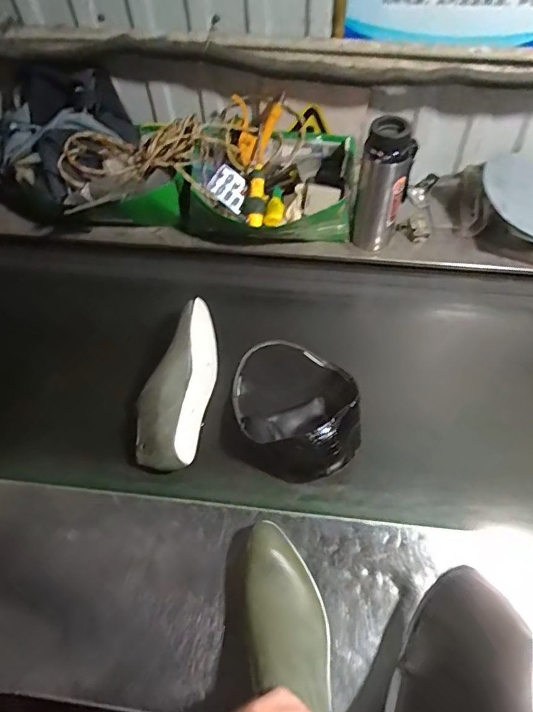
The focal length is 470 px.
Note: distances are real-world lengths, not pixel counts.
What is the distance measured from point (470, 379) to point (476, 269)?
23.0 centimetres

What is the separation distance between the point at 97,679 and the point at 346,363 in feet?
2.229

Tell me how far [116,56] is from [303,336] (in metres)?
0.634

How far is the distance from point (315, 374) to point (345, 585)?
30.4 cm

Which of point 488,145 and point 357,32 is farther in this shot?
point 488,145

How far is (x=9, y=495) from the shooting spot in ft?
2.159

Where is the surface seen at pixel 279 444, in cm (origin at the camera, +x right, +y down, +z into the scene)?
(1.7, 11.3, 60.5)

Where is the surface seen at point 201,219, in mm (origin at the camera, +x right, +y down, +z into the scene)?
(-123, -260, 892)

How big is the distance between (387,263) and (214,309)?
35.8cm

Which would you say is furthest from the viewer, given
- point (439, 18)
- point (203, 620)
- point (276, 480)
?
point (439, 18)

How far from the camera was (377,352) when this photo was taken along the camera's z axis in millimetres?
992

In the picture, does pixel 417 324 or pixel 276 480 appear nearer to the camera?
pixel 276 480

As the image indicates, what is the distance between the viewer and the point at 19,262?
106.6 cm

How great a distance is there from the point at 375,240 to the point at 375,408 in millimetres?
355

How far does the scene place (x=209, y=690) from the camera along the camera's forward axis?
50.3 cm

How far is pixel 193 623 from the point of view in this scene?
54.8 centimetres

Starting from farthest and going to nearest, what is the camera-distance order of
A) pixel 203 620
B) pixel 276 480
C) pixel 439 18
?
pixel 439 18
pixel 276 480
pixel 203 620

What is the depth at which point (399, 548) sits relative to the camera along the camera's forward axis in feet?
1.896

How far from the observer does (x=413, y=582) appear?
563 millimetres

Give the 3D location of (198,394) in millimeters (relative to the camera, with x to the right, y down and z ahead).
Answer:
(-102, 56, 702)

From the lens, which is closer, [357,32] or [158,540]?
[158,540]

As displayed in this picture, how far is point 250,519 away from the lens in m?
0.597

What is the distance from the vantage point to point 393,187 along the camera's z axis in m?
0.789
